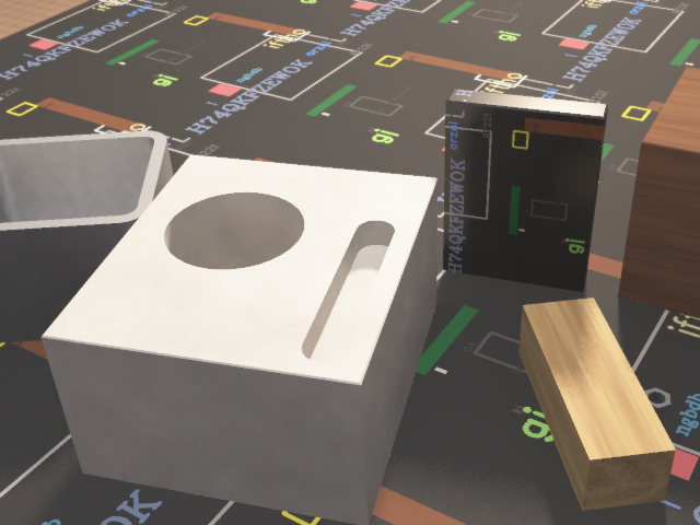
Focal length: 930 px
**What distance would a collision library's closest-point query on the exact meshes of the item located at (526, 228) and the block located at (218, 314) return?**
~1.0 in

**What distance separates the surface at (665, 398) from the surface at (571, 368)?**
~1.7 in

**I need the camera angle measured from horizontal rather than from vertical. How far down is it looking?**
~35 deg

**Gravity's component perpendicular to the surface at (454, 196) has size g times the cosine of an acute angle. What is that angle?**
~90 deg

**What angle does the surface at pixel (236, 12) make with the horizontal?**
~0 deg

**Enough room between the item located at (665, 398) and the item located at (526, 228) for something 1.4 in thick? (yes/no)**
Yes

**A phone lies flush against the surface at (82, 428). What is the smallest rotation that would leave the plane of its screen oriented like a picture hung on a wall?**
~0 deg

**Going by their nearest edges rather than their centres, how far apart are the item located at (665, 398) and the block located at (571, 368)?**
~0.3 in

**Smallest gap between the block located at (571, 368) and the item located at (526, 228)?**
~1.4 in

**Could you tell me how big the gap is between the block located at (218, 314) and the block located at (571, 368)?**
~1.5 in

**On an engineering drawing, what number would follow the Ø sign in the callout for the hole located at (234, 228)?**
~2.1 in

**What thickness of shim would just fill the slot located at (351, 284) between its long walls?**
~0.6 in

